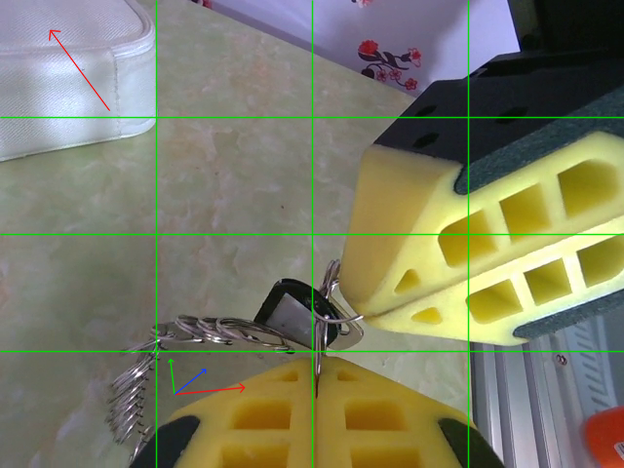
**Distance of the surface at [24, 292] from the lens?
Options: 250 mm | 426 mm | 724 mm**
250 mm

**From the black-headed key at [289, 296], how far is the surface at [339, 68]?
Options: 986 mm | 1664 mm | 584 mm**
584 mm

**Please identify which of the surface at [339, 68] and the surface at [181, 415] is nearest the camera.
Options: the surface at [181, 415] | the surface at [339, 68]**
the surface at [181, 415]

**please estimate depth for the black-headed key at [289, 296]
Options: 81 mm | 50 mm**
81 mm

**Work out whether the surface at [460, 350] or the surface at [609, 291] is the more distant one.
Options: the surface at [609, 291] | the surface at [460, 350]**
the surface at [460, 350]

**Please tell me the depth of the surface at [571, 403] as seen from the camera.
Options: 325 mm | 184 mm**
325 mm

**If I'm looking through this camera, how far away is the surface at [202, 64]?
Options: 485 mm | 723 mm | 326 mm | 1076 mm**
485 mm

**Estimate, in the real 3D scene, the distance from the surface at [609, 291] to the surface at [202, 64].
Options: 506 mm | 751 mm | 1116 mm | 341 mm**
506 mm

